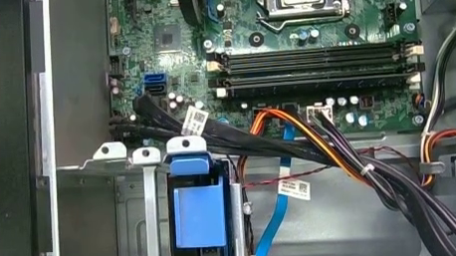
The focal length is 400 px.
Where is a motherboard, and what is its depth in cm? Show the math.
Pixel: (240, 17)
Opposite edges: (109, 25), (417, 25)
Size in the image = 417 - 109 = 308 px
Real size: about 24.4 cm
Depth = focal length * real size / size in the image = 400 * 24.4 / 308 = 31.7 cm
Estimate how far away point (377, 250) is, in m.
0.317
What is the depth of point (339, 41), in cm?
30.9
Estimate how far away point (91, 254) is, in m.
0.261
